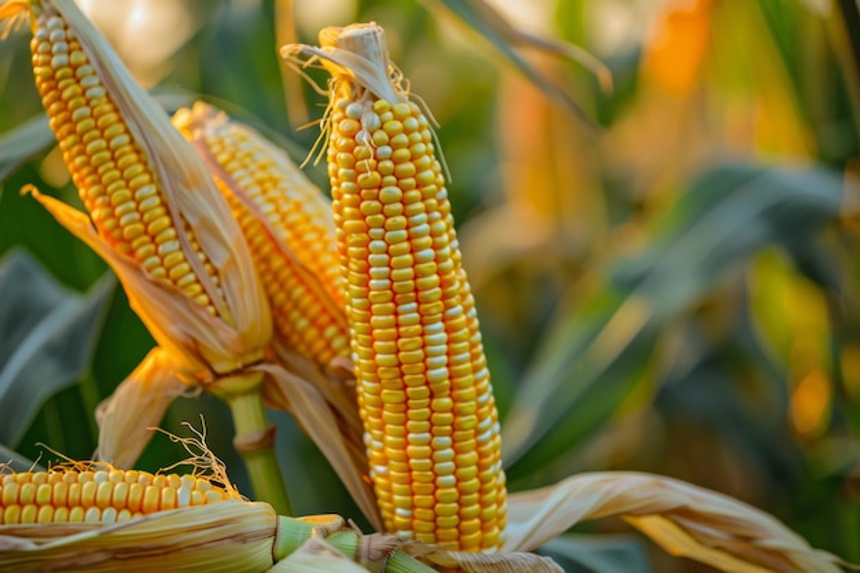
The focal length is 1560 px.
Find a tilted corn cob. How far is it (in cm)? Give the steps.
Location: (408, 305)
Endpoints: (355, 25), (458, 548)
Size in the image = √((458 − 355)² + (548 − 25)²) = 533 px
True size ≈ 18.2 cm
Depth = focal length × true size ÷ size in the image = 1560 × 18.2 ÷ 533 = 53.3 cm
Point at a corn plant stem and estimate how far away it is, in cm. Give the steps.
Location: (261, 448)
Endpoints: (232, 381), (279, 514)
Size in the image = √((279 − 232)² + (514 − 381)²) = 141 px
True size ≈ 5.2 cm
Depth = focal length × true size ÷ size in the image = 1560 × 5.2 ÷ 141 = 57.5 cm
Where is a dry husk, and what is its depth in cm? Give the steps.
Location: (323, 419)
Endpoints: (275, 345), (381, 528)
Size in the image = √((381 − 275)² + (528 − 345)²) = 211 px
True size ≈ 7.8 cm
Depth = focal length × true size ÷ size in the image = 1560 × 7.8 ÷ 211 = 57.7 cm
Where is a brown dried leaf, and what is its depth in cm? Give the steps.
Location: (160, 304)
Endpoints: (30, 191), (234, 359)
Size in the image = √((234 − 30)² + (359 − 191)²) = 264 px
True size ≈ 9.4 cm
Depth = focal length × true size ÷ size in the image = 1560 × 9.4 ÷ 264 = 55.5 cm
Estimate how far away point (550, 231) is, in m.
0.81
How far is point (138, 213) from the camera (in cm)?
55.7
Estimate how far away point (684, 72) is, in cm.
78.8
